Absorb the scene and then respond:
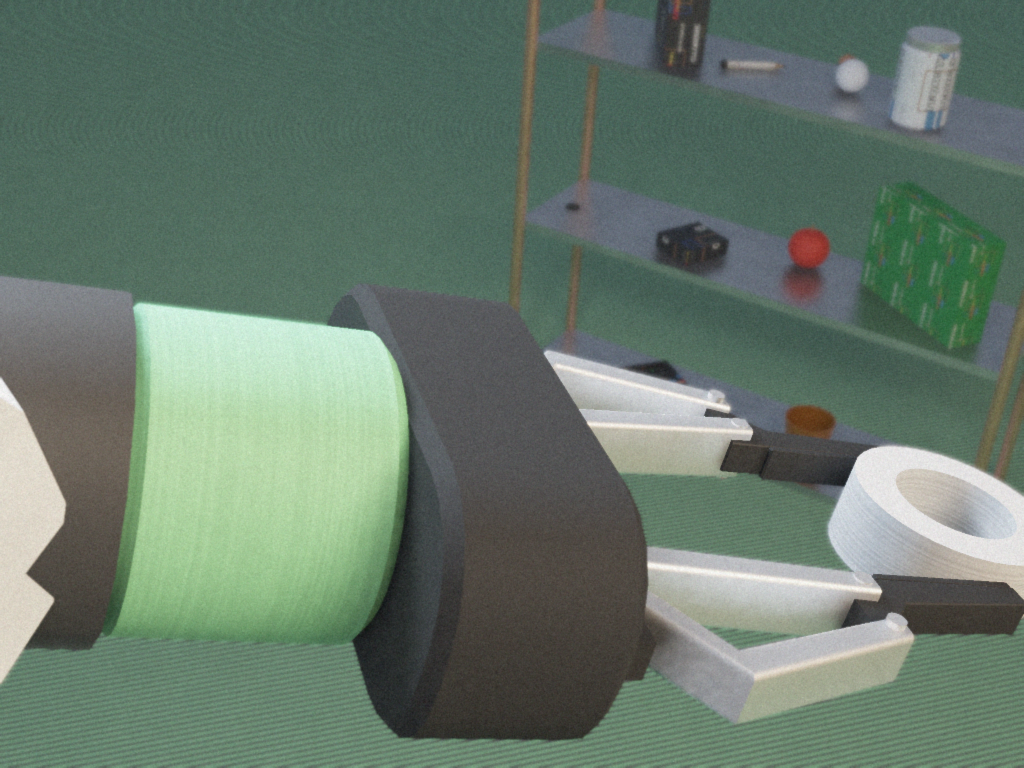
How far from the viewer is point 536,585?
10.38 inches

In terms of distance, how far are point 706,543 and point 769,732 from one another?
37.9 cm

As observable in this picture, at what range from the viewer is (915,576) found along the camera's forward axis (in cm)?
33.6

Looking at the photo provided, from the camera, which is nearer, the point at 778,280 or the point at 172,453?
the point at 172,453

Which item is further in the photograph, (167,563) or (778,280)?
(778,280)

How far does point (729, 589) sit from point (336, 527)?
8.9 cm

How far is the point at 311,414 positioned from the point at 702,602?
0.096 m

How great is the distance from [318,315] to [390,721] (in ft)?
7.794

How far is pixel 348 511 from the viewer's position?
27.6 centimetres

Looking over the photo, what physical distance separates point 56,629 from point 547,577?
0.092m

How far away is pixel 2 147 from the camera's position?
318.3 centimetres

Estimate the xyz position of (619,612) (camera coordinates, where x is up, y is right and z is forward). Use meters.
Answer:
(-0.043, 0.020, 0.270)

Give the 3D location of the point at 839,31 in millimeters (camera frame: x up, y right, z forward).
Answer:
(1042, 968, 4252)

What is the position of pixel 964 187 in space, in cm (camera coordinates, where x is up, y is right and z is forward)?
(45.1, 103.9, 330.5)

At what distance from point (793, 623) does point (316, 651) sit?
1.611 m

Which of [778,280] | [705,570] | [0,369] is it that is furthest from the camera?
[778,280]

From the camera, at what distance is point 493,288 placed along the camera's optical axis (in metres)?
2.752

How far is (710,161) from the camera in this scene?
3349mm

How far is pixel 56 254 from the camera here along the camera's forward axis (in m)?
2.767

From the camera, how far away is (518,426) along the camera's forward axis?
291mm

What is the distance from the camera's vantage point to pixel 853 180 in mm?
3302

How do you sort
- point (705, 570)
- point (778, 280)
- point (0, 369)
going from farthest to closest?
point (778, 280) → point (705, 570) → point (0, 369)

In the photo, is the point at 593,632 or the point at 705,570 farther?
the point at 705,570
